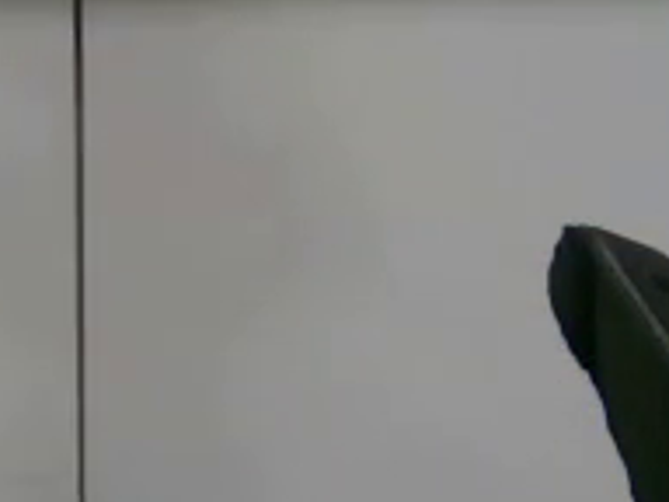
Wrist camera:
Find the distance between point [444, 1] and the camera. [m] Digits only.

0.368

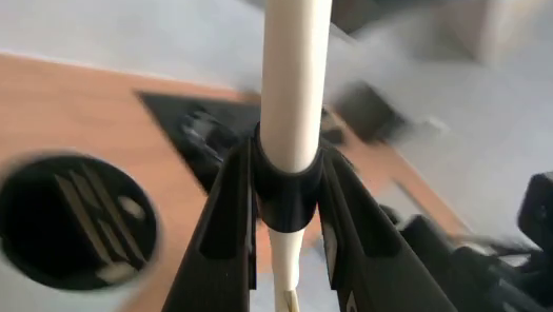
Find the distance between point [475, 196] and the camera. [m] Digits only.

1.608

